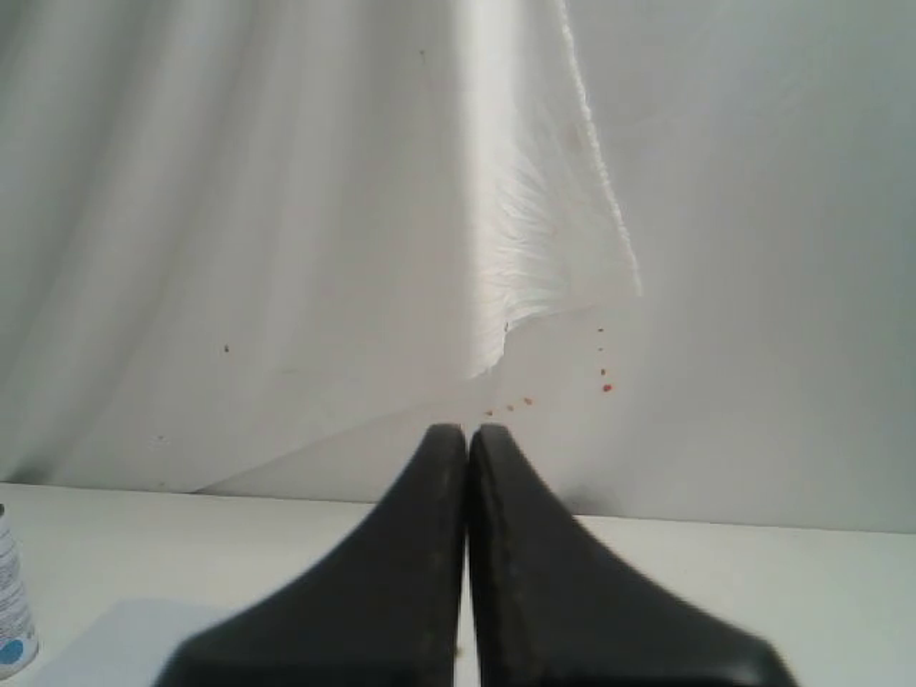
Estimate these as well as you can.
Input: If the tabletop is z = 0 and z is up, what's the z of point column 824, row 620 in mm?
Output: About 0 millimeters.
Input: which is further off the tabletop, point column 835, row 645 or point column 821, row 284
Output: Point column 821, row 284.
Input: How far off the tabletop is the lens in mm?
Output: About 382 millimeters.
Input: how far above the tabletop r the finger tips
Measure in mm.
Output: About 321 millimeters.
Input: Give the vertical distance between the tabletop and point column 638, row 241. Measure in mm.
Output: About 282 millimeters.
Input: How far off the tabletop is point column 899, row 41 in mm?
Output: About 429 millimeters.
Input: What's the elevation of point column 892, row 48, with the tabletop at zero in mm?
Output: About 425 millimeters.
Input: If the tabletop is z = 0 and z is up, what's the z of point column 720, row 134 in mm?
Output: About 370 millimeters.
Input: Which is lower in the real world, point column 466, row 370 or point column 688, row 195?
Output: Point column 466, row 370.
